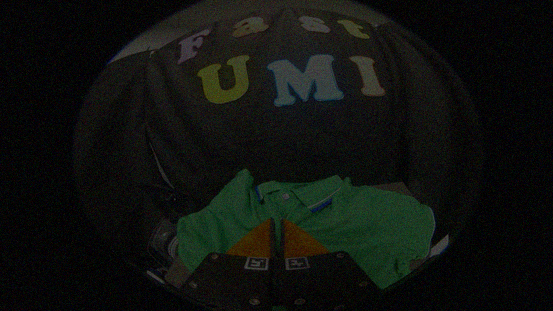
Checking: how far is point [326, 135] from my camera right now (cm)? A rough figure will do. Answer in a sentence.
It's roughly 70 centimeters from the lens.

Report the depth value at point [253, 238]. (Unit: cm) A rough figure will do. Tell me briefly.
Approximately 10 centimeters.

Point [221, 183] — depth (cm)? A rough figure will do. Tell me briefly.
88 centimeters.

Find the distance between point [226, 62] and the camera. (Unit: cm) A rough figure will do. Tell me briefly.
Around 56 centimeters.

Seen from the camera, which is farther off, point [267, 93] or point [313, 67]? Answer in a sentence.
Point [267, 93] lies farther out.

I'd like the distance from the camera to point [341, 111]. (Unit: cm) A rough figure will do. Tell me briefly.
Looks like 62 centimeters.

